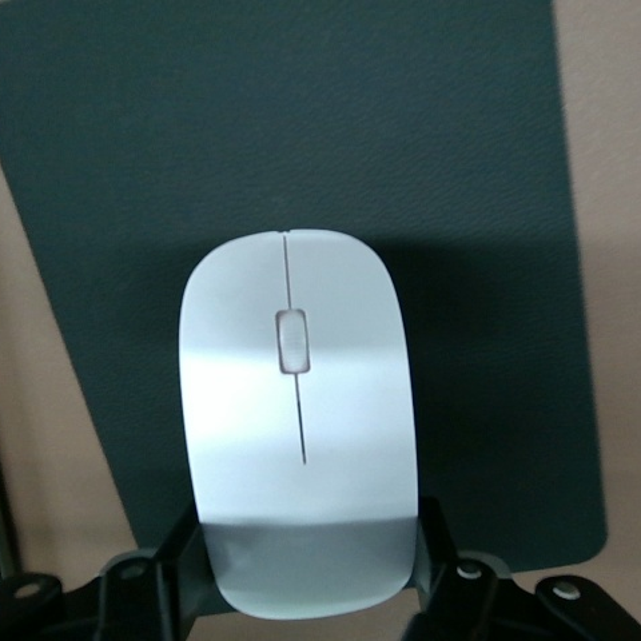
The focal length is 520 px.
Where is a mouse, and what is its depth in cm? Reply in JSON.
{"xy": [297, 381], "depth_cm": 12.1}
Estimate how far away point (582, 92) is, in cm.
14.1
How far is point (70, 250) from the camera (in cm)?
15.8
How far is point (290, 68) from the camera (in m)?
0.142
